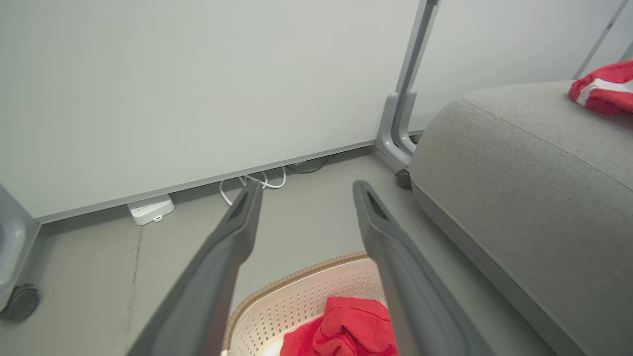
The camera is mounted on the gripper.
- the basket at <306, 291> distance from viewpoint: 15.3 inches
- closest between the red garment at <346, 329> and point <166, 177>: the red garment at <346, 329>
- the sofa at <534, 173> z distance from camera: 14.2 inches
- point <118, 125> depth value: 18.1 inches
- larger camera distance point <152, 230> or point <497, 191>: point <152, 230>
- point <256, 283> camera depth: 19.5 inches
